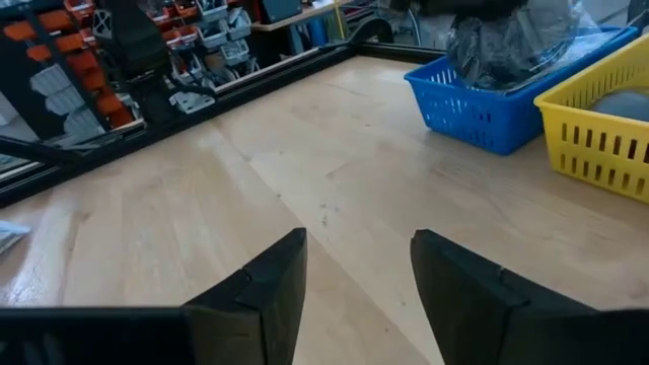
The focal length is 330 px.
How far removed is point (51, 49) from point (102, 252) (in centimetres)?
211.3

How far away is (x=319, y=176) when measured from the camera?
1.013 ft

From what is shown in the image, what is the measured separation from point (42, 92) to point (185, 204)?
2200 mm

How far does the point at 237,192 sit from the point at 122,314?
29.5 centimetres

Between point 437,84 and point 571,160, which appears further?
point 437,84

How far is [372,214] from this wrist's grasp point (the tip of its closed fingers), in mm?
141

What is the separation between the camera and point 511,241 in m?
0.197

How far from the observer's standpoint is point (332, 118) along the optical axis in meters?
0.414

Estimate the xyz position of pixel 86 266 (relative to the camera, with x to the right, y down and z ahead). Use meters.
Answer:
(-0.208, 0.071, 0.285)

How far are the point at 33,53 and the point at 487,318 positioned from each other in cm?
245.6

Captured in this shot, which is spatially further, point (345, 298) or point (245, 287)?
point (345, 298)

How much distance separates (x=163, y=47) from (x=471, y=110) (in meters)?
0.426

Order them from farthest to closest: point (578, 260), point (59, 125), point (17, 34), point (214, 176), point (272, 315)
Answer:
point (59, 125) > point (17, 34) > point (214, 176) > point (578, 260) > point (272, 315)

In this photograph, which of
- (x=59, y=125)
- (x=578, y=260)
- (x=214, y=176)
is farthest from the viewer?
(x=59, y=125)

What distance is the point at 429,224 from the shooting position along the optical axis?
0.740 ft

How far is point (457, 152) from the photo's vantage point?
287mm

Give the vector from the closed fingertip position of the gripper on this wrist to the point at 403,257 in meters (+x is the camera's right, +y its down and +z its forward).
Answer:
(0.038, 0.027, 0.099)

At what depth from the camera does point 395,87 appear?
44.5 centimetres

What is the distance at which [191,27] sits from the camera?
1846mm

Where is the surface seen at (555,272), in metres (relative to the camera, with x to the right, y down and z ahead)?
(0.122, 0.046, 0.174)

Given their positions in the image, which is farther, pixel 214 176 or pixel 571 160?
pixel 214 176

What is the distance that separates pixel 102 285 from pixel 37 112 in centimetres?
242.2

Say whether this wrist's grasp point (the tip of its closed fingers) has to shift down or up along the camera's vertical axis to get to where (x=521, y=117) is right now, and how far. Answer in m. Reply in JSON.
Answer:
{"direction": "up", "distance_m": 0.068}

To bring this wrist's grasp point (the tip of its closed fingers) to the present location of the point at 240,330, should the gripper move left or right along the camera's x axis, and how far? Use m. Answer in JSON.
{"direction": "left", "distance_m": 0.023}

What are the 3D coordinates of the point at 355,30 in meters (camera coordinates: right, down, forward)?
(0.056, -0.294, 0.628)

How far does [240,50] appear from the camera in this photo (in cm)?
201.7

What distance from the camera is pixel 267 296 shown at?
63 millimetres
